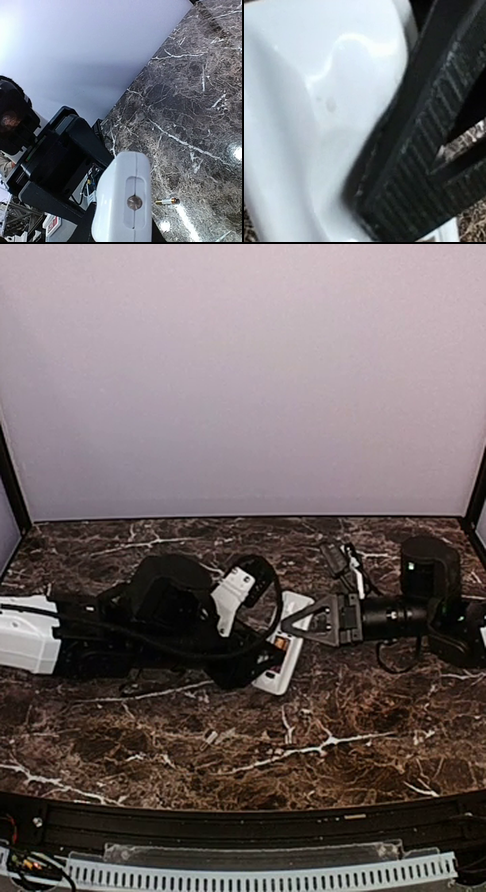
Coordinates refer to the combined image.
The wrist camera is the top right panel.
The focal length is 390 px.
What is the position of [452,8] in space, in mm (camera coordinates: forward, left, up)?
(74, -18, 22)

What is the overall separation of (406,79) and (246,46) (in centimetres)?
3.1

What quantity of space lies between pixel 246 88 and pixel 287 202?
0.074 ft

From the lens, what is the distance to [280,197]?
0.070 meters

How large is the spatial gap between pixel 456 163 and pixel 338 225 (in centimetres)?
2.9

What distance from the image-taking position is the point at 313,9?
2.75 inches

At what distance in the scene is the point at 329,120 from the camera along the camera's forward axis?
6.9 cm

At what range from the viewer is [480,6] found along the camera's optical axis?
0.232ft

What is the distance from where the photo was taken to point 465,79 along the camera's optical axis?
74 mm

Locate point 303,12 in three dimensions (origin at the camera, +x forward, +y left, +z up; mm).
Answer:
(69, 11, 20)

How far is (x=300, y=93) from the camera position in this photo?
0.221 feet

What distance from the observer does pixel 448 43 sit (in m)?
0.071

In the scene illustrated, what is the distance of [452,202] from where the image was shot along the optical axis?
79 mm

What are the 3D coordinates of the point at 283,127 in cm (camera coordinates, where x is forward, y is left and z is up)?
(6.8, 1.4, -0.1)

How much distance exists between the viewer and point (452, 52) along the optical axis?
2.80 inches

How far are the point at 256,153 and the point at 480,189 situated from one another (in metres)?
0.048

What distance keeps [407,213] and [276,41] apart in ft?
0.133
